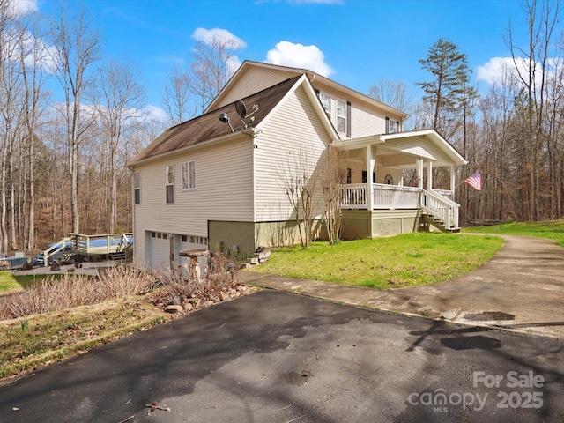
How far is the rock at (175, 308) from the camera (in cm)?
525.4
